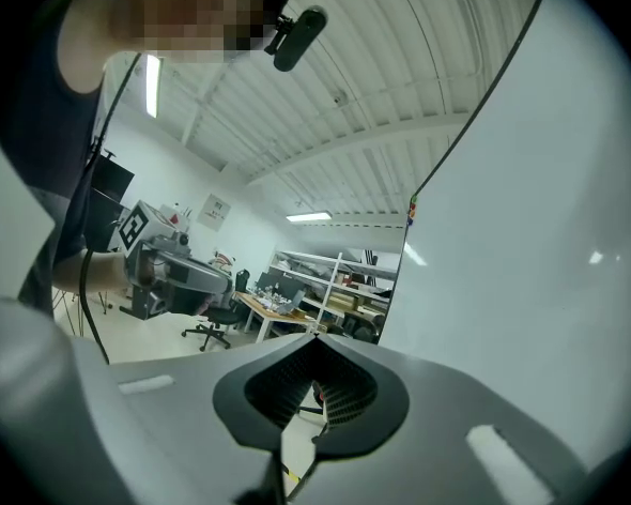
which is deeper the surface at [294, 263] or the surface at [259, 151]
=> surface at [294, 263]
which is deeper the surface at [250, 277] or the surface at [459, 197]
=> surface at [250, 277]
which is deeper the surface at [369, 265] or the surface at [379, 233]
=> surface at [379, 233]
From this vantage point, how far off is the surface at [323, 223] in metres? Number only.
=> 3.82
